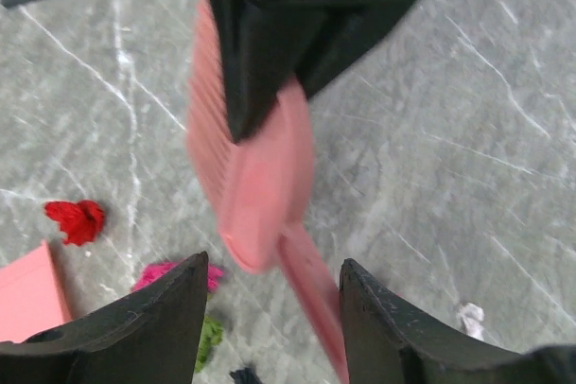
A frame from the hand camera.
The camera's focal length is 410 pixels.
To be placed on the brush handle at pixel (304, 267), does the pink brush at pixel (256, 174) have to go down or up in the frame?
Down.

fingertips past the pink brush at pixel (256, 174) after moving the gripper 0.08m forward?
Yep.

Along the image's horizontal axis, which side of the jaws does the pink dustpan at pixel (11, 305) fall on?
Left.

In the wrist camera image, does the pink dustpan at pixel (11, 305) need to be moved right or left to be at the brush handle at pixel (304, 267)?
Right.

